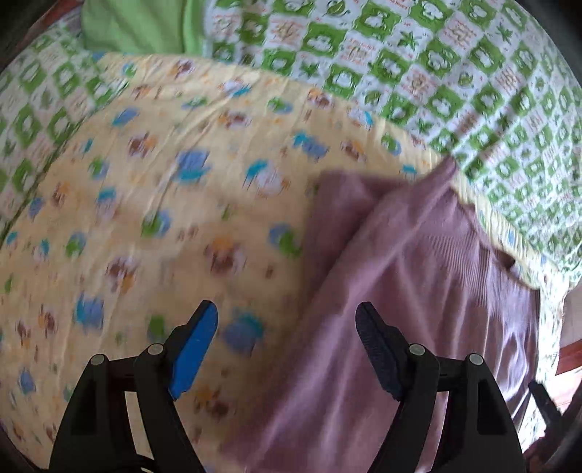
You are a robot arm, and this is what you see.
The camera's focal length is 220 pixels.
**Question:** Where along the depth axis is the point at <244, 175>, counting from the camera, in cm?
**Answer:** That's 19.1 cm.

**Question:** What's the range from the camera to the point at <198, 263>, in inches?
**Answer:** Its depth is about 6.7 in.

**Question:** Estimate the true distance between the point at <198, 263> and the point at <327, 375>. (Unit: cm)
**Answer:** The distance is about 12.9 cm.

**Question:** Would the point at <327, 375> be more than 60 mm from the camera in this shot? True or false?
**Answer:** true

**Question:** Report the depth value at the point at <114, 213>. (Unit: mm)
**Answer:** 164 mm.

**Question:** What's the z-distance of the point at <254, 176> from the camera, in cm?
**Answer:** Approximately 19.2 cm.

